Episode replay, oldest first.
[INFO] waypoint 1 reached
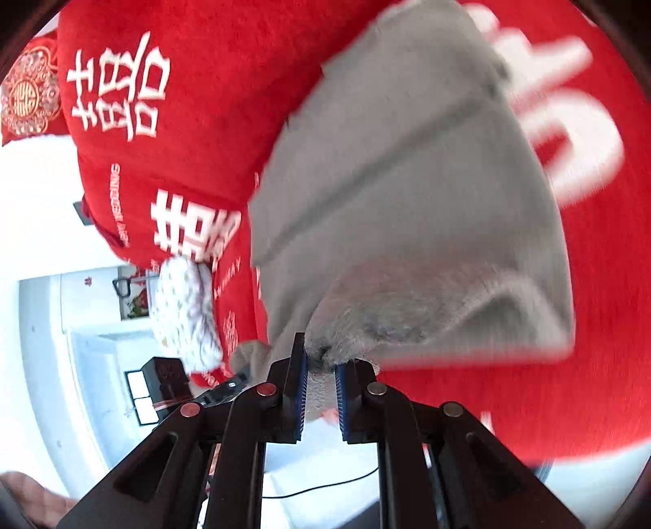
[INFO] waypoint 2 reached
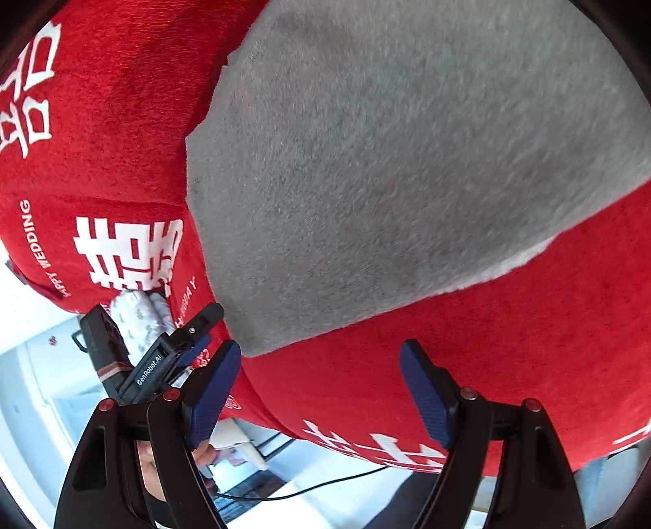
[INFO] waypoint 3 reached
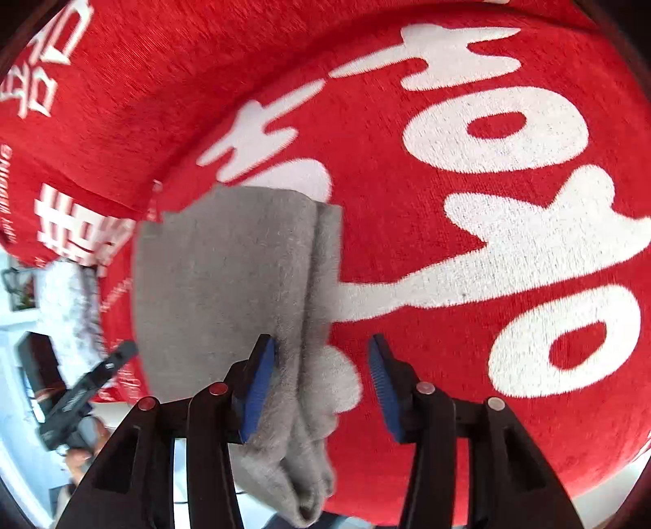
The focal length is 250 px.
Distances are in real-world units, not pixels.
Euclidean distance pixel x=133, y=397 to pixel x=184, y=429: 69 cm
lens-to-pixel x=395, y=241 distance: 15 cm
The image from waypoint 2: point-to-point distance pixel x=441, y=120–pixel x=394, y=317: 10 cm
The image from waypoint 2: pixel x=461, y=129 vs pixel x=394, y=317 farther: Pixel x=394, y=317
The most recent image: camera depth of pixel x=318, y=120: 18 cm
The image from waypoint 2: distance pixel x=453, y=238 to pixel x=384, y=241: 3 cm
